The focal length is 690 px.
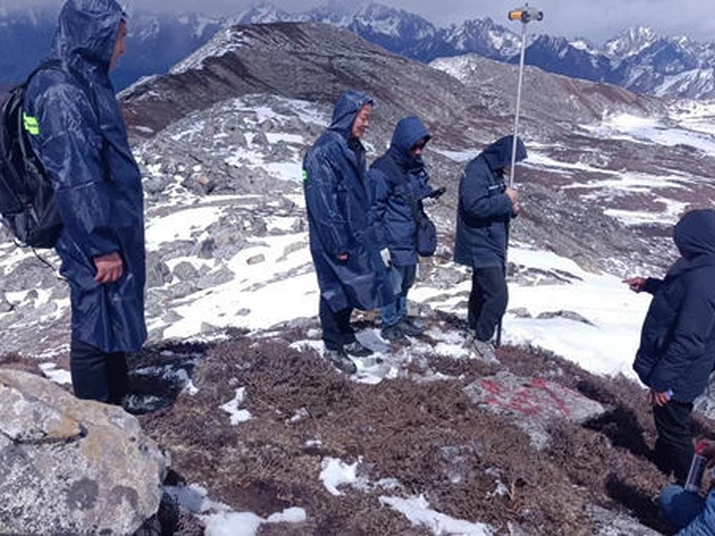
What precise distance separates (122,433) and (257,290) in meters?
12.0

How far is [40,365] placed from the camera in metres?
7.85

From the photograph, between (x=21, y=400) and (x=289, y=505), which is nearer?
(x=21, y=400)

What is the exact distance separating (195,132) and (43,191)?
31.0m

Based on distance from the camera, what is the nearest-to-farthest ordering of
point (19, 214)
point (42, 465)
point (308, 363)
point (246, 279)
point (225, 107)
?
point (42, 465) < point (19, 214) < point (308, 363) < point (246, 279) < point (225, 107)

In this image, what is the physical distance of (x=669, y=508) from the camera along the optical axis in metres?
4.64

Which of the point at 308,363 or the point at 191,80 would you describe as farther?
the point at 191,80

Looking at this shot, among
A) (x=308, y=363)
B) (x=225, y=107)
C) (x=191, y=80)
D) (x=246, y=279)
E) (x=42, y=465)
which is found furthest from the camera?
(x=191, y=80)

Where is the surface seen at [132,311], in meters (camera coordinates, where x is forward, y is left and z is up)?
(4.96, 1.59, -0.31)

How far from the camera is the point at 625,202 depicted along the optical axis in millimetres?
61298

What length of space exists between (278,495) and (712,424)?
598 centimetres

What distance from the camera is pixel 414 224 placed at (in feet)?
26.3

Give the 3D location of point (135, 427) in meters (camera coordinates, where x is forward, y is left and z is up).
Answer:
(4.09, 1.30, -0.93)

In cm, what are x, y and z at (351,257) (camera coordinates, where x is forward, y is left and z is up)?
(660, 6, 10)

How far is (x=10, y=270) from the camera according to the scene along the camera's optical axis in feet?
66.5

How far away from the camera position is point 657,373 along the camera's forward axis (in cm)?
537

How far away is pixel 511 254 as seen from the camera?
19.6 m

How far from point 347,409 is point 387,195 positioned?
2.68 metres

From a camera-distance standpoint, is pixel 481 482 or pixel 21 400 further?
pixel 481 482

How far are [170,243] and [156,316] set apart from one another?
462cm

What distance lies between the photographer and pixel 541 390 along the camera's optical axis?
717 centimetres

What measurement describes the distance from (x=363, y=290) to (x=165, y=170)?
69.6 ft

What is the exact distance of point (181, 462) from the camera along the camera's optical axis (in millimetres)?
5129
